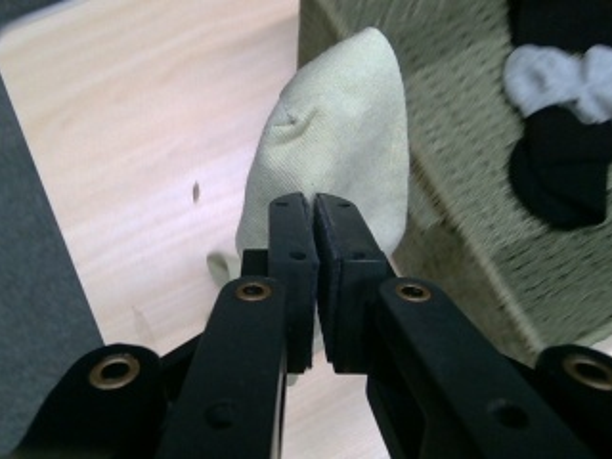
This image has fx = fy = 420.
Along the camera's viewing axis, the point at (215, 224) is 33.1 cm out.
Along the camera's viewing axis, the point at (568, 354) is 6.5 cm out.
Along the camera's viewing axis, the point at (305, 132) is 13.2 cm out.
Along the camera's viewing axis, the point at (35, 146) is 33.7 cm out.
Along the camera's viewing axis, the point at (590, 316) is 32.8 cm out.
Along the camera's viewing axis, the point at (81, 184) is 33.2 cm out.
